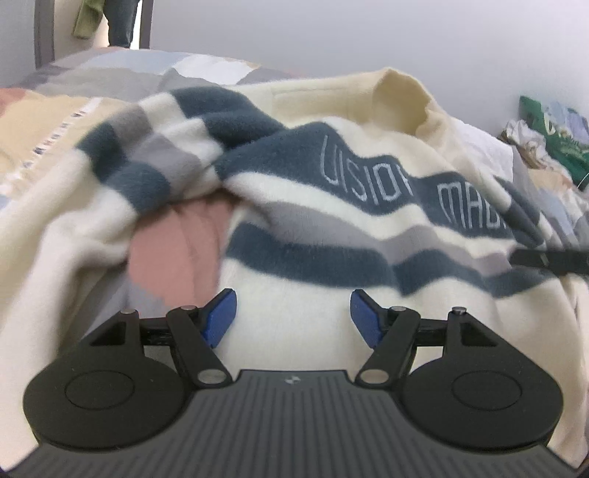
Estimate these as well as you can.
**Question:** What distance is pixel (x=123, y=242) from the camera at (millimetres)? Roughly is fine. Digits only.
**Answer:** 174

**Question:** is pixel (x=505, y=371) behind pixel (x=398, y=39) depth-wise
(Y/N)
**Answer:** N

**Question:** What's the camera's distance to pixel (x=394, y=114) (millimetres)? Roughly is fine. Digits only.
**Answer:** 330

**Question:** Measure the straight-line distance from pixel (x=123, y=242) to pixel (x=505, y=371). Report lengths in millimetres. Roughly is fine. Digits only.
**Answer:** 222

